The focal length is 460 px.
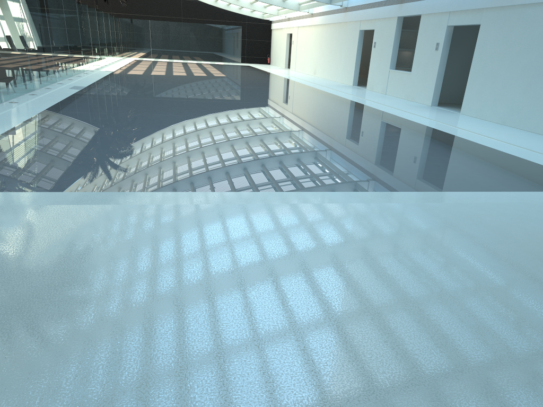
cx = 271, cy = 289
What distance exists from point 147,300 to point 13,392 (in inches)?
38.7

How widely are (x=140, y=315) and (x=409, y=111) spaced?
495 inches

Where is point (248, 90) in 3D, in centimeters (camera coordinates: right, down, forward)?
(-82, -719, 1674)

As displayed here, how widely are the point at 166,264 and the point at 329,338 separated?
140 cm

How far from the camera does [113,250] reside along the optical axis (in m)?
3.55

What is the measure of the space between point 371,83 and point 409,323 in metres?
18.9

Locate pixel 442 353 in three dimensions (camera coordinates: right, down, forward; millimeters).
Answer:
(949, 354, 2565)

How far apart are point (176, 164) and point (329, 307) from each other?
414 cm

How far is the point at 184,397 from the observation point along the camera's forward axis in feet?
7.00

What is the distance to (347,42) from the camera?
2176 cm

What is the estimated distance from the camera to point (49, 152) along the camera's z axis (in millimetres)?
6525

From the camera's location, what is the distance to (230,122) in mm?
9850

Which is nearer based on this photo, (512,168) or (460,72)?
(512,168)

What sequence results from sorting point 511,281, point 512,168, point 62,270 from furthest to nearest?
point 512,168 > point 511,281 > point 62,270

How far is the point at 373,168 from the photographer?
6.70 metres

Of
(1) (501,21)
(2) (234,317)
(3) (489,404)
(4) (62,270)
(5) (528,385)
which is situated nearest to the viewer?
(3) (489,404)

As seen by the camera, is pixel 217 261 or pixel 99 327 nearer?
pixel 99 327

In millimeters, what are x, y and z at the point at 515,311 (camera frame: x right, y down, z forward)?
(1597, 147, 3030)

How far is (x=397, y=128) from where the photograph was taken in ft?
34.1

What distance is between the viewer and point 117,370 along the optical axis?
2.28m

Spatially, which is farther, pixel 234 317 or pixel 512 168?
pixel 512 168

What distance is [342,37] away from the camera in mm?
22396

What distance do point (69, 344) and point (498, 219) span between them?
13.9 ft
